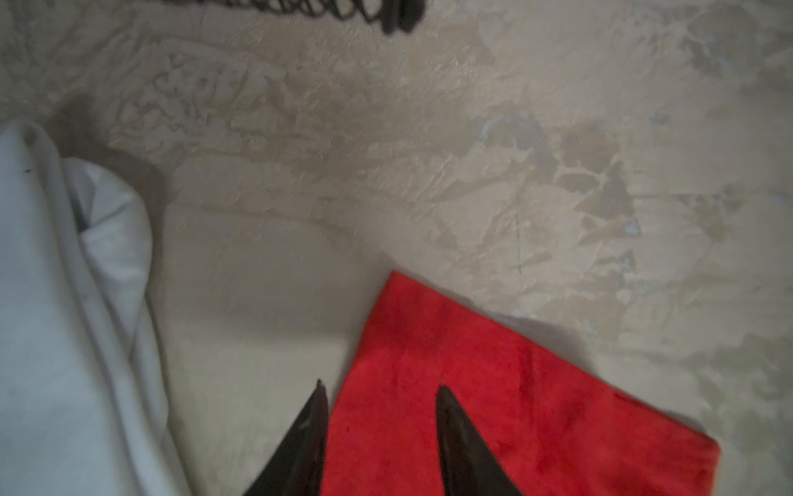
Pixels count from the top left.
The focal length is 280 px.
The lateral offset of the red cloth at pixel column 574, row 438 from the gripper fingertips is 8.8 cm right.
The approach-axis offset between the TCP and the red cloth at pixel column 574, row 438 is 1.2 cm.
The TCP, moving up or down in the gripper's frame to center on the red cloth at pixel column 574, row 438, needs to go 4.3 cm down.
